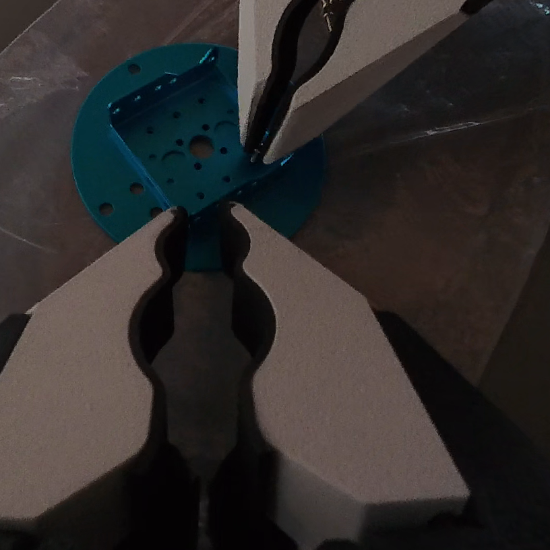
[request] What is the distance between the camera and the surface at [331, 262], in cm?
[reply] Around 16.9 centimeters.
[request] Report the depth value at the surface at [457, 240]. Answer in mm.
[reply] Roughly 179 millimeters.
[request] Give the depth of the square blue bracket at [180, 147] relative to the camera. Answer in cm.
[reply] I'd estimate 16.7 centimeters.
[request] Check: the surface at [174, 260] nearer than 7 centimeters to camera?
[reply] no
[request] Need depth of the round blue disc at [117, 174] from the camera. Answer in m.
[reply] Estimated at 0.161 meters.
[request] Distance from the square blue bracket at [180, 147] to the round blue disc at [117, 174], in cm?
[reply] Just about 2.2 centimeters.
